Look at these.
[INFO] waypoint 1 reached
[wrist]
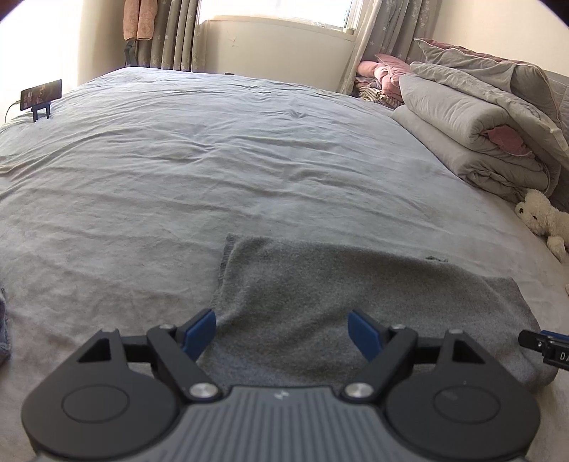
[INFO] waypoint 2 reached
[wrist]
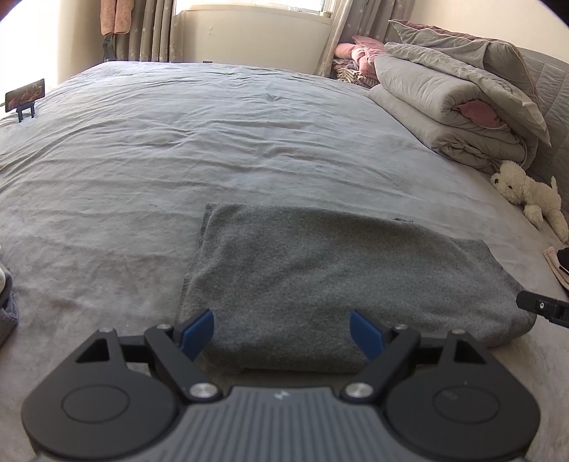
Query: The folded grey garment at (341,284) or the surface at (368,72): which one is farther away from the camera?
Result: The surface at (368,72).
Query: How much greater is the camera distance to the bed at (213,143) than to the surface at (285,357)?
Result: 22.4 centimetres.
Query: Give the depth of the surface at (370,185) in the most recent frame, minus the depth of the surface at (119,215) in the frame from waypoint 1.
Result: 13.5 centimetres.
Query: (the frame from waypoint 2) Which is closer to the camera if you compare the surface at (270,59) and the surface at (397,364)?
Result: The surface at (397,364).
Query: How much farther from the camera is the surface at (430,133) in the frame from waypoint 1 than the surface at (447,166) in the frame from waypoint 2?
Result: 15.8 centimetres.
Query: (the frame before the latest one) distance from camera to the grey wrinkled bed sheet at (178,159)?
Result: 34.7 centimetres.
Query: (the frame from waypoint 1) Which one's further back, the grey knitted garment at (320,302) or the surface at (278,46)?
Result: The surface at (278,46).
